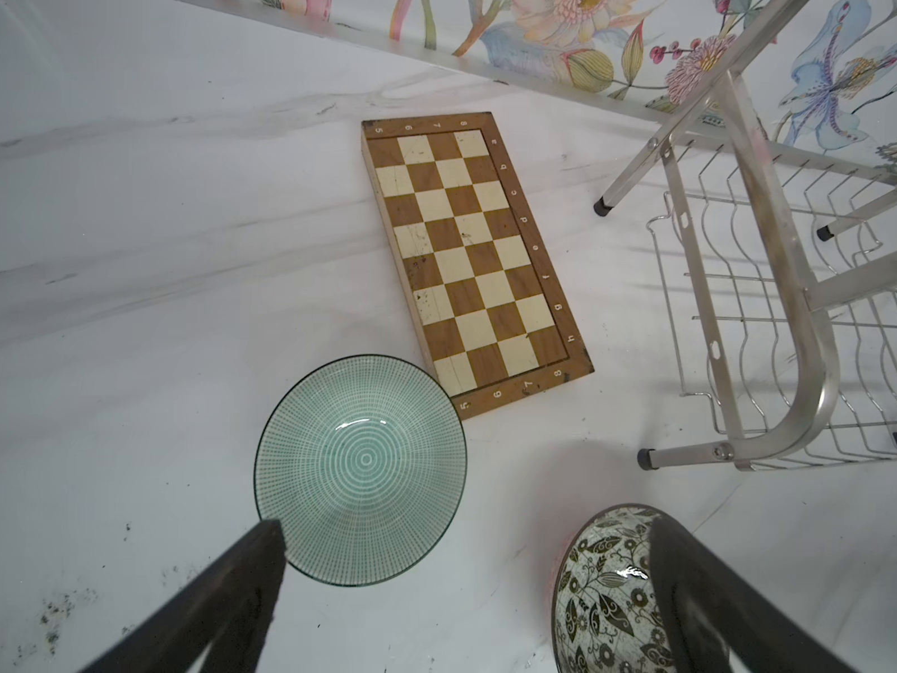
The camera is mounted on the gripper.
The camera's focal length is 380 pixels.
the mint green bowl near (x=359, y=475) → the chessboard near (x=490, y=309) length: 6 in.
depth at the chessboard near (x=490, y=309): 11 in.
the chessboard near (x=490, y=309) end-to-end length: 9 in.
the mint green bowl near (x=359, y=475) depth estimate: 10 in.
